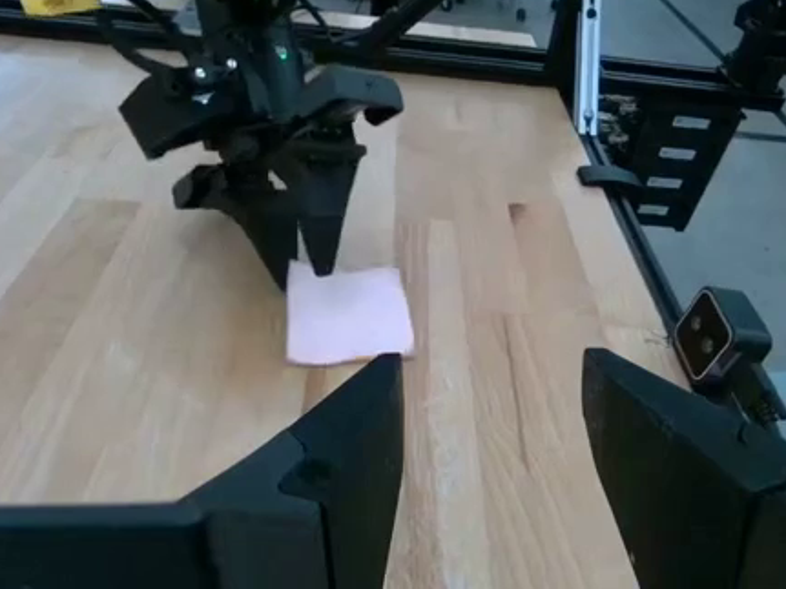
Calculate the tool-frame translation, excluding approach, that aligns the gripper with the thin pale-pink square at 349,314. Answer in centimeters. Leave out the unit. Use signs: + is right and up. [-6.4, -10.0]
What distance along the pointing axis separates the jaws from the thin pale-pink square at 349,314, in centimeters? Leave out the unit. 24.3
